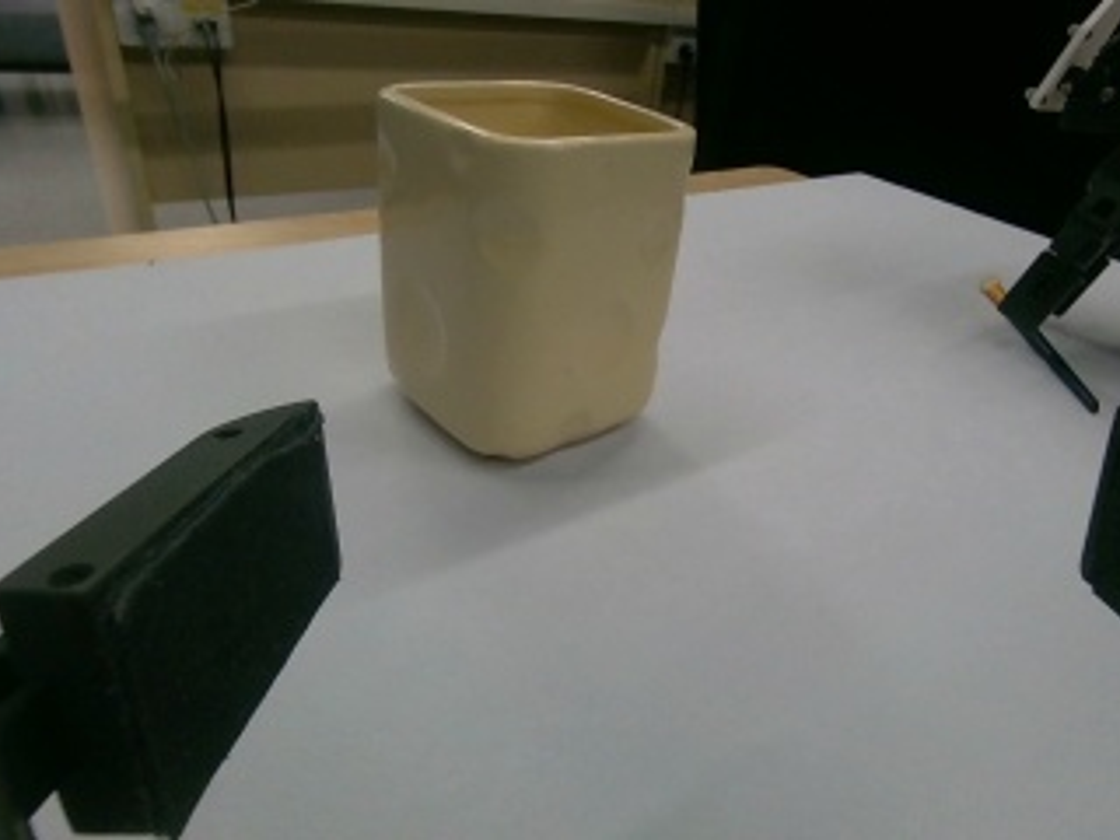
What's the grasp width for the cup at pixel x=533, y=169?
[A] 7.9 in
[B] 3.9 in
B
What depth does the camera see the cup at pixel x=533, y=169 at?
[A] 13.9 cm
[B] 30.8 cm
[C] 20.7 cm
C
